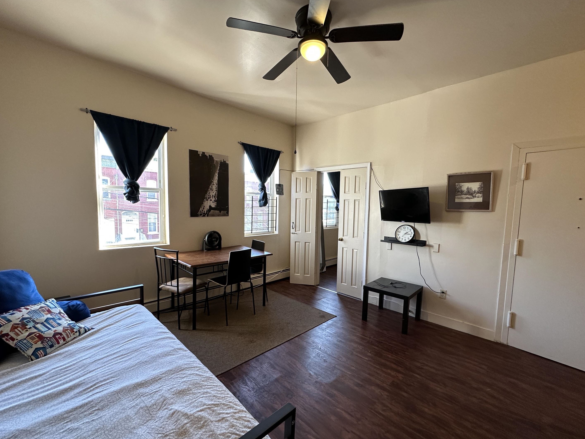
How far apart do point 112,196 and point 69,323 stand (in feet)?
5.92

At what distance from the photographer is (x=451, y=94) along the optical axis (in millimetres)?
3077

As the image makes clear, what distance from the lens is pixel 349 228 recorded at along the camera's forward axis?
4108 mm

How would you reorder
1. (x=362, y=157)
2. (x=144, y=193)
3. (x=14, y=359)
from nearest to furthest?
(x=14, y=359), (x=144, y=193), (x=362, y=157)

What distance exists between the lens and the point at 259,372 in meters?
2.16

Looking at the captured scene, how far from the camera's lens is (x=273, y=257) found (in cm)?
479

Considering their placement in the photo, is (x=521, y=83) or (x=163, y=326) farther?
(x=521, y=83)

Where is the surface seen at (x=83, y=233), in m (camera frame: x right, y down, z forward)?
(-2.39, 0.16, 2.72)

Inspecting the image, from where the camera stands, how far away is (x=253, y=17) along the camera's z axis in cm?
211

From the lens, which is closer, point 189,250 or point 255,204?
point 189,250

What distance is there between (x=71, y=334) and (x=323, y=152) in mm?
4073

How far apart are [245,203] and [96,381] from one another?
10.9ft

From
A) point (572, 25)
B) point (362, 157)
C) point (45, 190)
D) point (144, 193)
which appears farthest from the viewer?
point (362, 157)

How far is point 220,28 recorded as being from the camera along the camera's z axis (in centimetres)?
221

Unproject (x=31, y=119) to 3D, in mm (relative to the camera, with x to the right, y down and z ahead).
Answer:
(-2614, -990, 2416)

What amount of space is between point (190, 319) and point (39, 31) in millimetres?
3390

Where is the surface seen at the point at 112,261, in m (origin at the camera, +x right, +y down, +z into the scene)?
(-2.22, 0.52, 2.92)

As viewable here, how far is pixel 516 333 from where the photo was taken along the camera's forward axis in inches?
104

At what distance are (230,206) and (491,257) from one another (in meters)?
3.68

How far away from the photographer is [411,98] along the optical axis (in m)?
3.40

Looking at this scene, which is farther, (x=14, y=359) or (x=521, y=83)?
(x=521, y=83)

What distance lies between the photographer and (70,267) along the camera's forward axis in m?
2.65

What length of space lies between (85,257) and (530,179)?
5.01 metres
